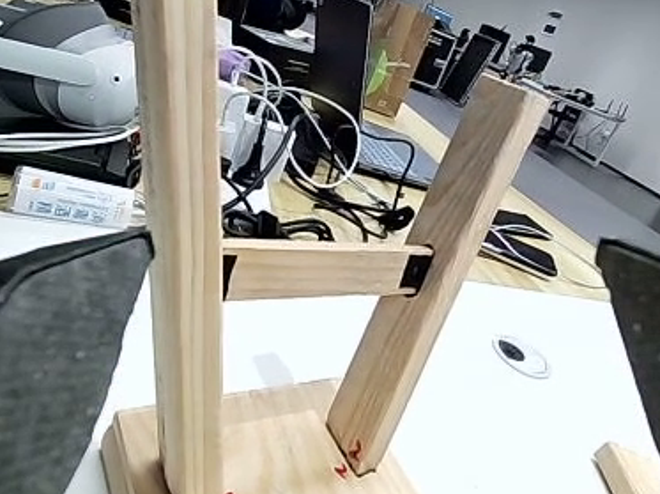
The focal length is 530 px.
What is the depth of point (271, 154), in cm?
57.2
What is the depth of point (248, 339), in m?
0.383
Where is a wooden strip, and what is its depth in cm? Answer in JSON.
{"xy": [503, 117], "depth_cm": 24.6}
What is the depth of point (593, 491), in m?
0.380
